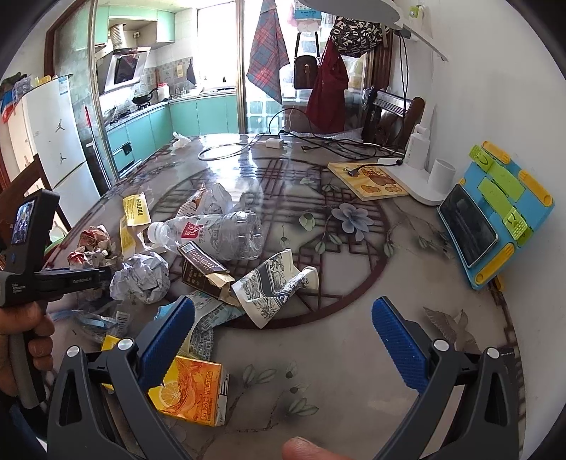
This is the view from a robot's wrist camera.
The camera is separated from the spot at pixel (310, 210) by 0.36 metres.
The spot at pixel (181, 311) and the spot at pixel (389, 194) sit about 0.42 metres from each other.
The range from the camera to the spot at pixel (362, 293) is 0.24 metres.
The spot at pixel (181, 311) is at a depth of 0.09 metres.
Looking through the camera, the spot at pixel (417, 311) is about 0.22 metres away.
